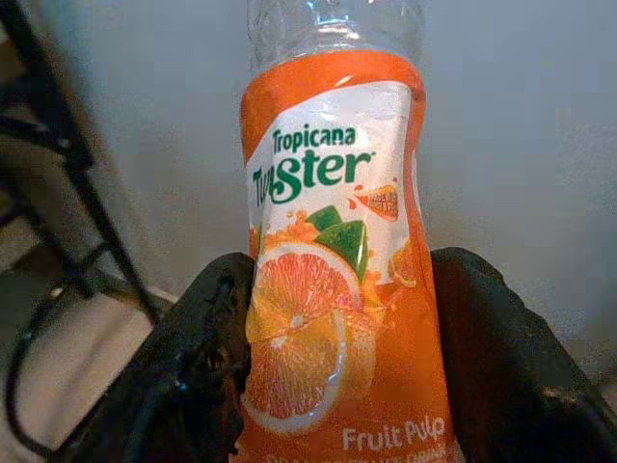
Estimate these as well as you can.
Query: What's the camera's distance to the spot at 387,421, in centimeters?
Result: 7.0 centimeters
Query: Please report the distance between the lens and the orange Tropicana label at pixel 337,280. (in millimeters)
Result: 76 millimeters
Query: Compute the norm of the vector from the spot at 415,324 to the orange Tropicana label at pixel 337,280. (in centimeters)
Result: 1.7 centimeters
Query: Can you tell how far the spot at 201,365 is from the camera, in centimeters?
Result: 6.5 centimeters
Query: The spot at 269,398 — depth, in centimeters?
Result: 7.4 centimeters
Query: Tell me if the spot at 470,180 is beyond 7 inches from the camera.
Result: Yes
